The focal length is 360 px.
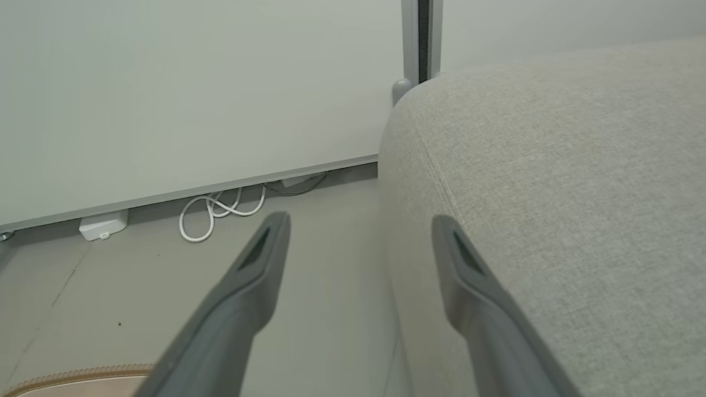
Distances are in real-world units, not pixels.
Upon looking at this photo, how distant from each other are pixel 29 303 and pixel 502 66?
0.92 meters

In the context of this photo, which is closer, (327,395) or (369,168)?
(327,395)

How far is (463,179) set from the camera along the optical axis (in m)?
0.27

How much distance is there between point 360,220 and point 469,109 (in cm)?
44.2

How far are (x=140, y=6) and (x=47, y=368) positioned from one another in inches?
23.72

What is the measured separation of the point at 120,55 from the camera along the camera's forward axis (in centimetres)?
60.0

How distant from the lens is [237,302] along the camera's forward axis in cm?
7.4

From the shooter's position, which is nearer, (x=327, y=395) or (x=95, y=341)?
(x=327, y=395)

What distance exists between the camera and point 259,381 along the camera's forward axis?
51.2 cm

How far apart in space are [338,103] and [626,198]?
0.57 meters

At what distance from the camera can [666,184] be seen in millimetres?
204

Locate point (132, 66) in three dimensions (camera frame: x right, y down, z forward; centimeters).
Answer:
(-37.6, -22.5, 61.5)

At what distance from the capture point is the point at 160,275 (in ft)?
2.29

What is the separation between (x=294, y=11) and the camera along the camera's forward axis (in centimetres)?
59.7

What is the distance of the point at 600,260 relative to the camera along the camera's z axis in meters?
0.18

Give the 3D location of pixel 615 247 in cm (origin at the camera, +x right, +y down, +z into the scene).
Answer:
(14.1, 2.6, 18.4)

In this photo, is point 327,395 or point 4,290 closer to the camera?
point 327,395
